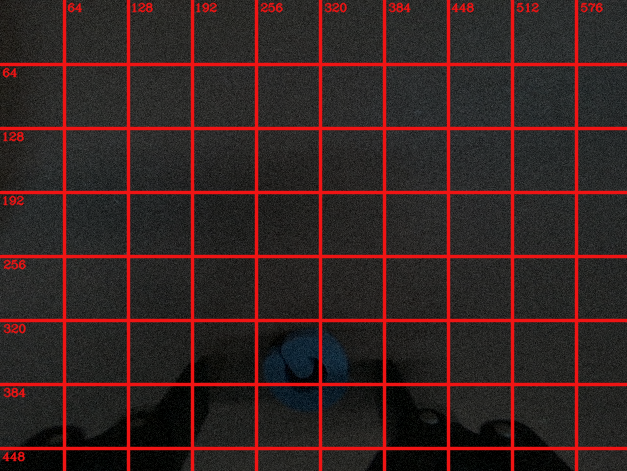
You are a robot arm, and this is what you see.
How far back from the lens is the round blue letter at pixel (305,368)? 14.4 centimetres.
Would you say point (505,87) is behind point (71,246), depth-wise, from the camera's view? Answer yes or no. no
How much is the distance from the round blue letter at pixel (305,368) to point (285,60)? 11.1 centimetres or so.
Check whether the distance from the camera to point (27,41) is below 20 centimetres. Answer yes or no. yes
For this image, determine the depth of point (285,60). The depth is 12.8 centimetres.
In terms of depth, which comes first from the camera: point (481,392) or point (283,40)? Closer: point (283,40)
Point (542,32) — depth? Estimated at 12.2 centimetres.
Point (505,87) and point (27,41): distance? Looks like 16.5 centimetres.
